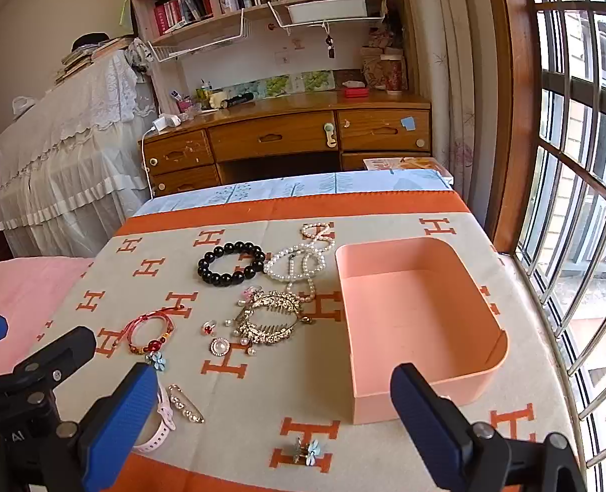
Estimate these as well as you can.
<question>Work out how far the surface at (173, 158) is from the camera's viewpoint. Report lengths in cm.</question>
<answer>117.5</answer>
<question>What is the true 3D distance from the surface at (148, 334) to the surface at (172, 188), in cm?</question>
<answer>109.4</answer>
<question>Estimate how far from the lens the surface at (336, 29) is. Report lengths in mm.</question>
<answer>1224</answer>
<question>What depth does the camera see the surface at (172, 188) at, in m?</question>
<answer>1.263</answer>
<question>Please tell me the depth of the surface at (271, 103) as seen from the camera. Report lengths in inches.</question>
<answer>48.9</answer>
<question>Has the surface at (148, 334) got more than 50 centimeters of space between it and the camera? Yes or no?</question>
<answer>No.</answer>
